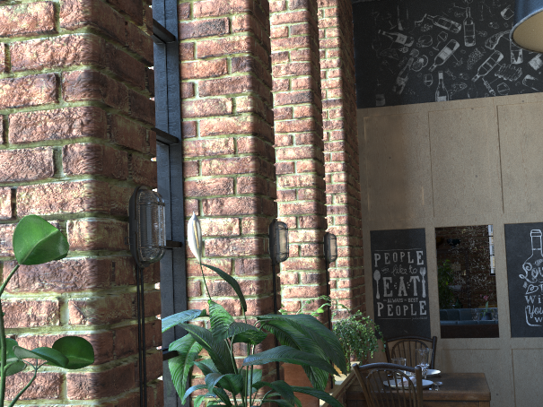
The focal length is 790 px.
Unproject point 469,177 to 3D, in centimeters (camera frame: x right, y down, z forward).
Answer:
(136, -18, 555)

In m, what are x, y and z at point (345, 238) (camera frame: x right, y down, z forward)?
(0.45, 0.22, 4.90)

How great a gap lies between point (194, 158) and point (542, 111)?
3.58 m

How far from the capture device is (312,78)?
12.6ft

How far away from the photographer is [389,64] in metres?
5.74

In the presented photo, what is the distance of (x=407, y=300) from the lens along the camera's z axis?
5.58 m

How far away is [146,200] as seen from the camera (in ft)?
4.80

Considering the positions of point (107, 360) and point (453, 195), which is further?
point (453, 195)

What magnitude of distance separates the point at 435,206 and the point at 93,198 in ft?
14.7

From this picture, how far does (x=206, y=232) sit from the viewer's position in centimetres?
256

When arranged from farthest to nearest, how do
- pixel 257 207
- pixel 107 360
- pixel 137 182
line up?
pixel 257 207, pixel 137 182, pixel 107 360

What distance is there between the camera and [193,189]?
8.46ft

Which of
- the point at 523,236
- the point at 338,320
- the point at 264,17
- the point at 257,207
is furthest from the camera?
the point at 523,236

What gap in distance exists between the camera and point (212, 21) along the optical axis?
2.61 meters

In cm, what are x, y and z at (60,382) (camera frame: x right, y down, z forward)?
(-36, 31, 133)

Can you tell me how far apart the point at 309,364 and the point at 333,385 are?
191cm

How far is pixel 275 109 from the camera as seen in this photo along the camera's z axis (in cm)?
380

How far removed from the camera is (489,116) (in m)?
5.54

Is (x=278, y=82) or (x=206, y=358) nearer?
(x=206, y=358)

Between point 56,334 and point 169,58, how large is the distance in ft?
4.79

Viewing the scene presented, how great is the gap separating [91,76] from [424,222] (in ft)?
14.6

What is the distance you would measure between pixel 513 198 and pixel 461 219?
366mm

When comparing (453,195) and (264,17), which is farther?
(453,195)
